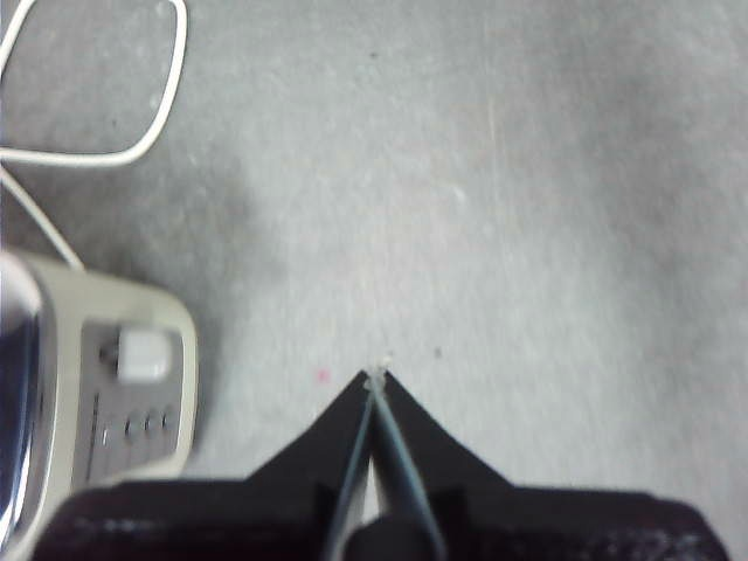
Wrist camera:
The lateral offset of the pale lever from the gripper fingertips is 121 millimeters to the left.
